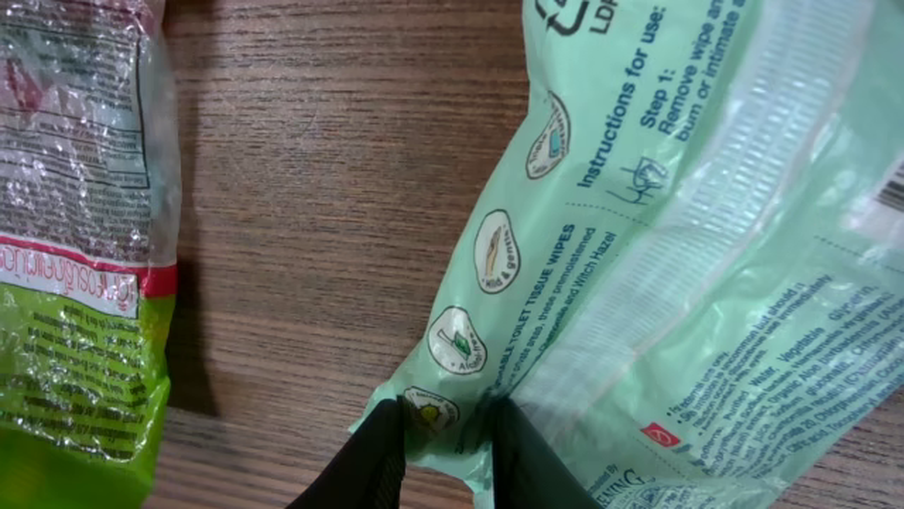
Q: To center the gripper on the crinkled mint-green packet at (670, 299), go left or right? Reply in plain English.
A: Should be right.
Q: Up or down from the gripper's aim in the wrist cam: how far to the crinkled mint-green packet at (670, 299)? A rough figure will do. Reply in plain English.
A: 3 centimetres up in the wrist view.
